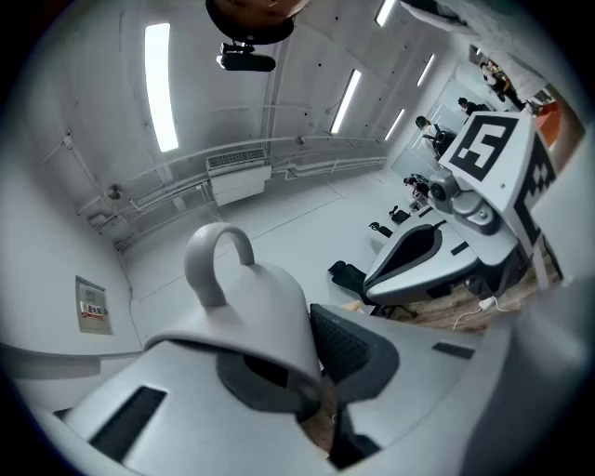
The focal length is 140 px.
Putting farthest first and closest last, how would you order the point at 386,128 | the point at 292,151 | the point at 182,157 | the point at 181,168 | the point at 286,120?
1. the point at 386,128
2. the point at 292,151
3. the point at 286,120
4. the point at 181,168
5. the point at 182,157

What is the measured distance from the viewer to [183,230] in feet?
5.845

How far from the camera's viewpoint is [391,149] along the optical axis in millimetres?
4251

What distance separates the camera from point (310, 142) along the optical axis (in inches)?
118.49

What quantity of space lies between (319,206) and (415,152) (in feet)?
14.990

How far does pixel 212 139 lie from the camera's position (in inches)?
64.30

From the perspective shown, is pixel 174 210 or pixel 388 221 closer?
pixel 174 210

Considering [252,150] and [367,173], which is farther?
[367,173]

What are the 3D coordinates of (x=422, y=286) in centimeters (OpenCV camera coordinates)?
(9.8, 3.9, 8.8)

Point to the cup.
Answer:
[246,297]

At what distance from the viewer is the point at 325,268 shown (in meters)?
2.075

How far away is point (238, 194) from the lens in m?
2.060

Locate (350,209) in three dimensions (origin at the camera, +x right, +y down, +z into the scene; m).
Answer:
(1.126, -0.633, 2.938)

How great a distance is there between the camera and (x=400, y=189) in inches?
169.34

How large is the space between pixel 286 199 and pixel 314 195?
634 mm

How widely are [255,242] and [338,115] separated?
2629 mm

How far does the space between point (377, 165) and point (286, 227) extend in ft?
17.001

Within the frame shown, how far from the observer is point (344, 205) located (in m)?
2.946
